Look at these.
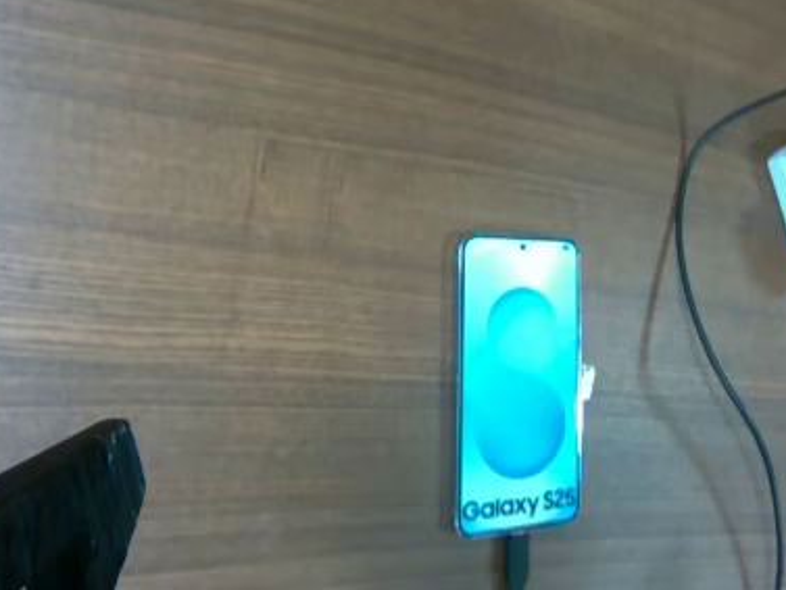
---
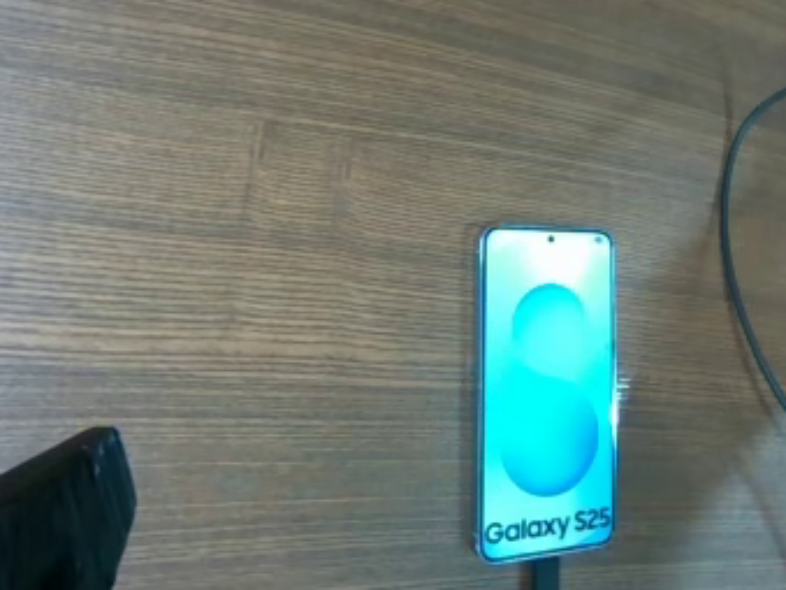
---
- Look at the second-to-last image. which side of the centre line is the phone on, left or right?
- right
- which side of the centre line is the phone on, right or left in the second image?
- right
